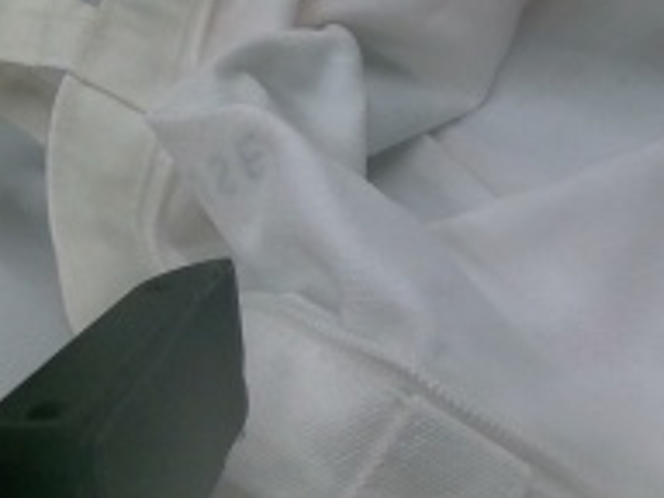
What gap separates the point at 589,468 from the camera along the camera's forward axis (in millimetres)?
129

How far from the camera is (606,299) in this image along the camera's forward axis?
0.554 feet

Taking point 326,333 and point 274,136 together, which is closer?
point 326,333

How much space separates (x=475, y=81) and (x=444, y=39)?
19 mm

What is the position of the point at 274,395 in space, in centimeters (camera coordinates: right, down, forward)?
(-0.9, 2.4, 12.6)

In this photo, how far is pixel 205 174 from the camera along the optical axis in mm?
179

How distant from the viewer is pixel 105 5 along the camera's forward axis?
0.230 m

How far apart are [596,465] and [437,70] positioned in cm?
16.3

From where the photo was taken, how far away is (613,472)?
133mm

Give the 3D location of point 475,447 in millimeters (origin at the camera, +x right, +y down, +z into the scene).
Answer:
(23, 31, 116)

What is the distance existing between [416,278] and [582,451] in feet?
0.143

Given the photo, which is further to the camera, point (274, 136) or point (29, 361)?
point (29, 361)

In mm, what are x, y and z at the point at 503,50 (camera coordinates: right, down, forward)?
(64, -74, 272)

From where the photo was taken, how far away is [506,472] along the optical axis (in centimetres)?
11.6

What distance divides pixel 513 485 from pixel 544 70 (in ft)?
0.633

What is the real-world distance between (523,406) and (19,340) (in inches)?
7.36

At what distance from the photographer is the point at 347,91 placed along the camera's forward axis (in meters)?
0.219

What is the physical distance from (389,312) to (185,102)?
92mm

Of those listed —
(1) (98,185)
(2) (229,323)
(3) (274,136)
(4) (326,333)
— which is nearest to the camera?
(2) (229,323)

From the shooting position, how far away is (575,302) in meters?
0.171

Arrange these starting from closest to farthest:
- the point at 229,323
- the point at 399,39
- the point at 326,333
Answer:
1. the point at 229,323
2. the point at 326,333
3. the point at 399,39

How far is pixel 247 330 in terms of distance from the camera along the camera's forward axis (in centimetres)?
14.2

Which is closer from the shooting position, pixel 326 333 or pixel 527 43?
pixel 326 333
